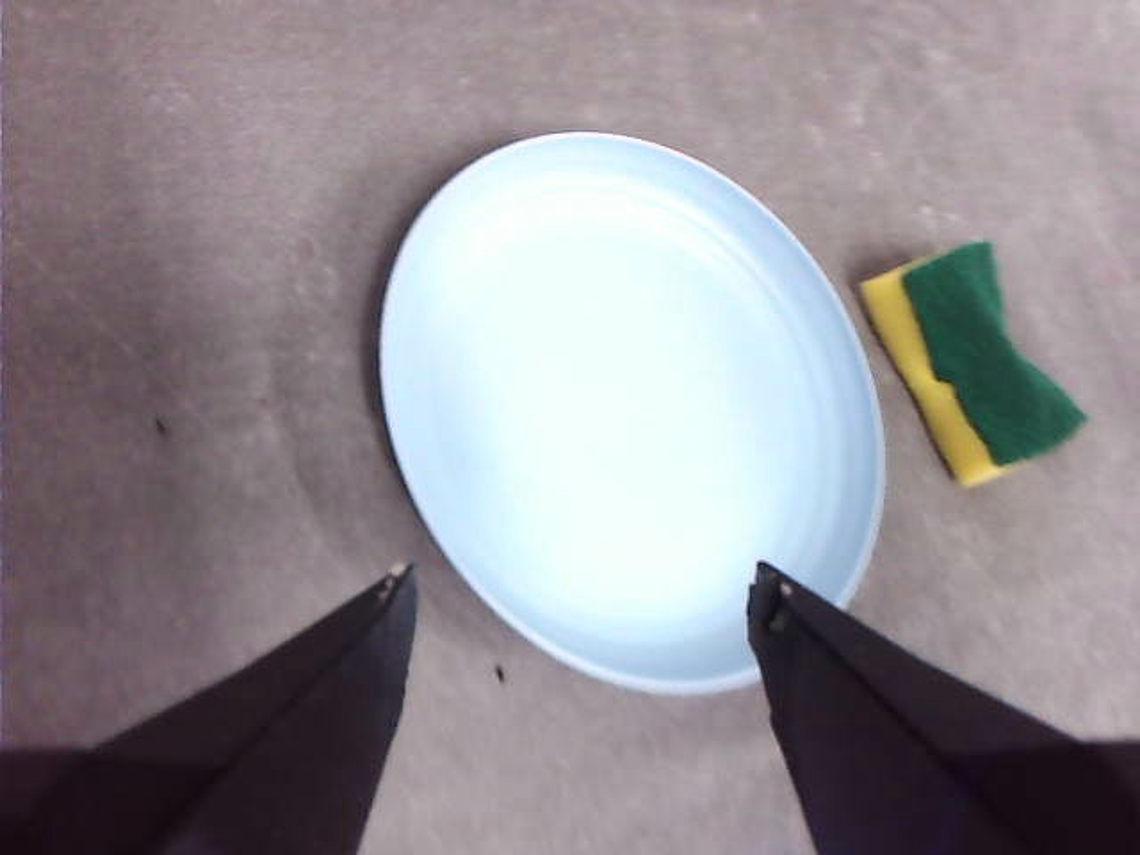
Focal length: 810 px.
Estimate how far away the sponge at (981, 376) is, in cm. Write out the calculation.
True size ≈ 10.1 cm
Endpoints: (921, 260), (1025, 459)
Apparent size = √((1025 - 921)² + (459 - 260)²) = 225 px
Distance from the camera = focal length · true size / apparent size = 810 · 10.1 / 225 = 36.4 cm
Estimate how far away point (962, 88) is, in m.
0.485
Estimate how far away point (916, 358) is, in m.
0.379
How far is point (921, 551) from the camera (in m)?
0.362
